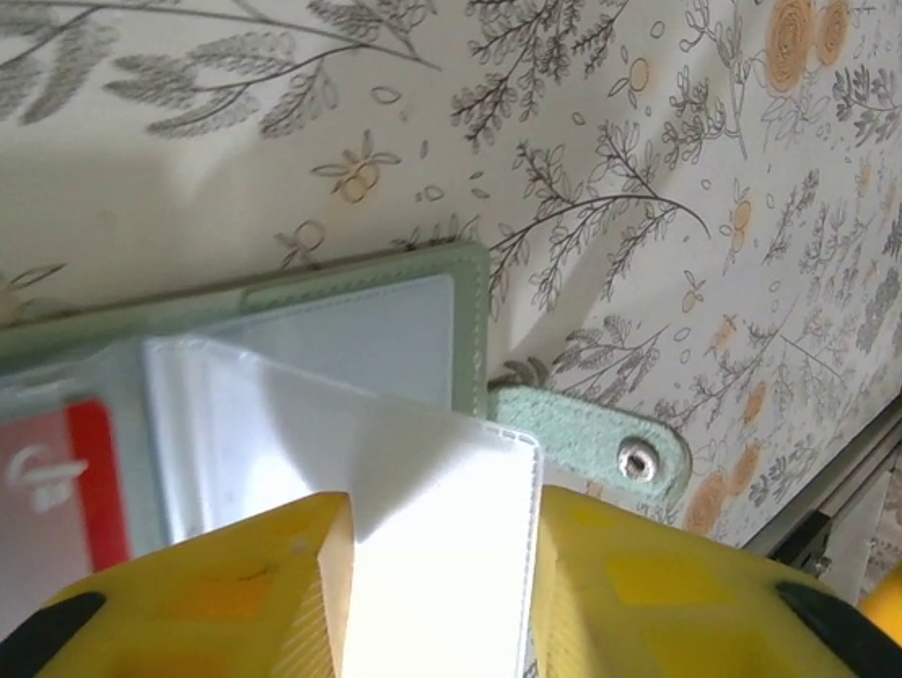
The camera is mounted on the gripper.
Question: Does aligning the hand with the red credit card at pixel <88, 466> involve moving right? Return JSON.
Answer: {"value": false}

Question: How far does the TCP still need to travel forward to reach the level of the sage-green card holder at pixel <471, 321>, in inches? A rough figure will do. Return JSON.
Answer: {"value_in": 2}

